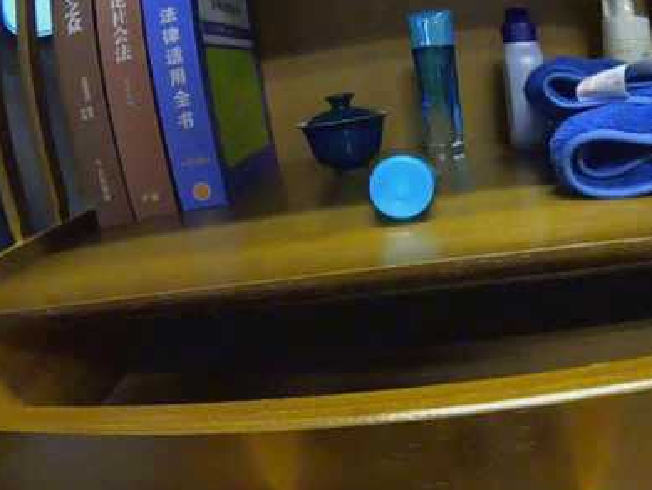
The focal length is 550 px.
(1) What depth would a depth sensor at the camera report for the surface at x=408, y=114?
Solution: 56.4 cm from the camera.
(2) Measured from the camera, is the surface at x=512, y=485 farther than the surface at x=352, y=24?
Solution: No
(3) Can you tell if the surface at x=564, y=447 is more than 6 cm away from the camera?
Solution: Yes
